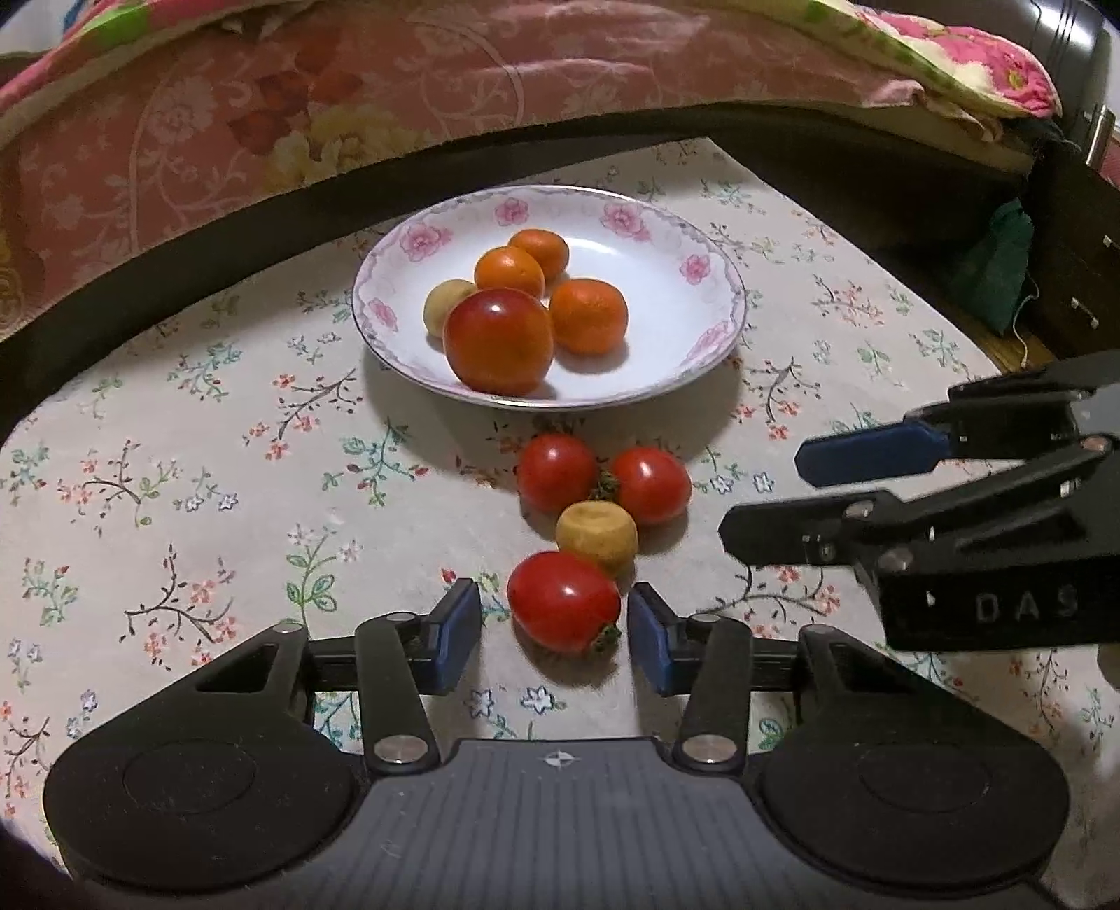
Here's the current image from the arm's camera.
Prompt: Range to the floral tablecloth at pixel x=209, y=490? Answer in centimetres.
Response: 18.4

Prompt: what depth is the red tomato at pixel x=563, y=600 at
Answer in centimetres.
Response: 14.2

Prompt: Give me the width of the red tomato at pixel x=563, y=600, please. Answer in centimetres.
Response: 3.1

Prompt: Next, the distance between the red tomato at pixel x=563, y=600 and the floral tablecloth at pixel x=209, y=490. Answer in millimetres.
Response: 156

